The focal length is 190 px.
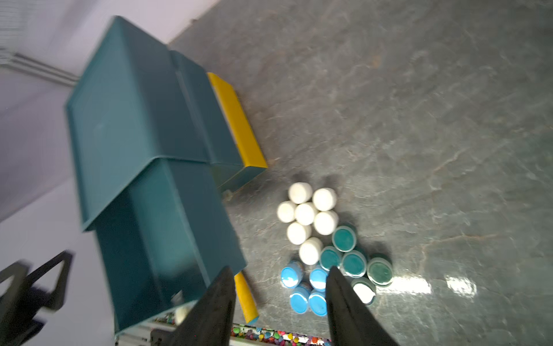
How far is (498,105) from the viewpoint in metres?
0.243

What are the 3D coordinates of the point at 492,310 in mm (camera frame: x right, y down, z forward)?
(262, 161, 235)

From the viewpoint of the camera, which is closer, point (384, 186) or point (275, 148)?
point (384, 186)

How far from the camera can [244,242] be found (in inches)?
16.02

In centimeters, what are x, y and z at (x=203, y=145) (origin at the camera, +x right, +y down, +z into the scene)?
(-9.9, -3.0, 26.1)

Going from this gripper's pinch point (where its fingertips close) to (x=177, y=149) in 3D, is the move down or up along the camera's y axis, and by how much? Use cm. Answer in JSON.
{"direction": "up", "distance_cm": 7.2}

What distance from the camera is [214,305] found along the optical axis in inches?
2.82

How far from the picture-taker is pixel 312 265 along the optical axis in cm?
33.8

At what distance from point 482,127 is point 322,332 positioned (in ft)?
1.201

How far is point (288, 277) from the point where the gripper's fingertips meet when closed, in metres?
0.258

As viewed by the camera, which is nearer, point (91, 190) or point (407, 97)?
point (91, 190)

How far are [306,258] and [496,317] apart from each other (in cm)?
23.3

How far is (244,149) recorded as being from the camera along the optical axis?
13.30 inches

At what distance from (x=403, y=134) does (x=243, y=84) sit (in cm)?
32.3

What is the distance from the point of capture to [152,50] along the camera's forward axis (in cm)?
26.4

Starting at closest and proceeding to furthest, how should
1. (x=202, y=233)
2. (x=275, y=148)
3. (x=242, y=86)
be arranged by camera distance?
(x=202, y=233), (x=275, y=148), (x=242, y=86)

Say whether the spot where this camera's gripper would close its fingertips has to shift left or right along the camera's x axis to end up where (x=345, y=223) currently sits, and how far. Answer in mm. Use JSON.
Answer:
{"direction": "right", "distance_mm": 113}

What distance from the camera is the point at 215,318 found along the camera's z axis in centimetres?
7.2

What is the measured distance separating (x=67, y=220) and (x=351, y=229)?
0.789m

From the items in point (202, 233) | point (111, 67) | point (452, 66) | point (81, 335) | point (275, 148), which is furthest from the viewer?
point (81, 335)

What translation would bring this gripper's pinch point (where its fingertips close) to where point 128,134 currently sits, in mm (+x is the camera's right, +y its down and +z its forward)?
(-165, -87, 120)

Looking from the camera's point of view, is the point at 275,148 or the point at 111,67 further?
the point at 275,148

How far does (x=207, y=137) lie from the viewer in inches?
10.60

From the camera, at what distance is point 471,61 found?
0.257 m

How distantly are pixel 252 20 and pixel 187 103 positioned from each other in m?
0.274

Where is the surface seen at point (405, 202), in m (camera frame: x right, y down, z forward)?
(0.187, 0.045, 0.282)

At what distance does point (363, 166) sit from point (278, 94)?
0.205 metres
